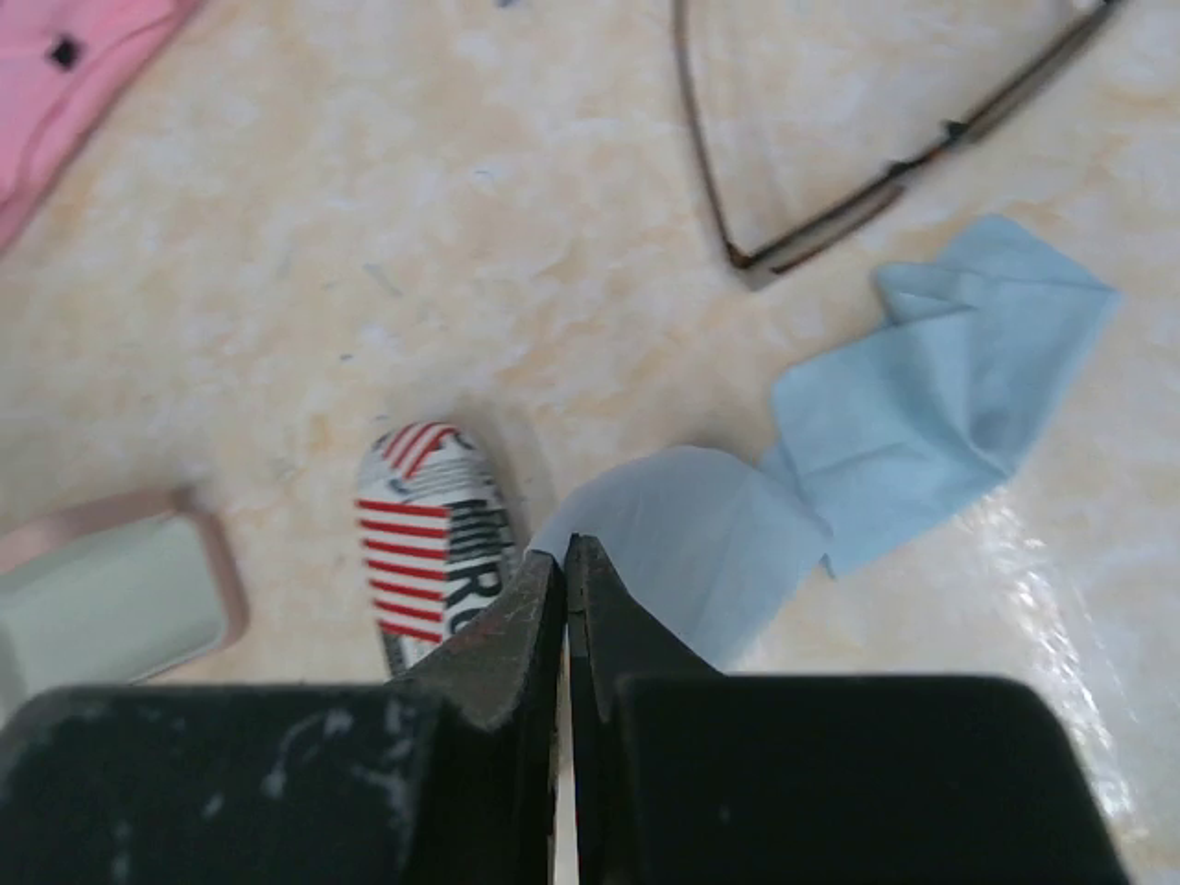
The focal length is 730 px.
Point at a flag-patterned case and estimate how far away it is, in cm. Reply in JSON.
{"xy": [428, 544], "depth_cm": 27.4}
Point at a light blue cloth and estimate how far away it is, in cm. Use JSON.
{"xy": [922, 388], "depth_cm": 24.5}
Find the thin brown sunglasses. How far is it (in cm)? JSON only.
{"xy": [854, 212], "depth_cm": 25.6}
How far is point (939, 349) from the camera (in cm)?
24.1
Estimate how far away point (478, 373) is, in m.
0.31
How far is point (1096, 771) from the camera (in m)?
0.24
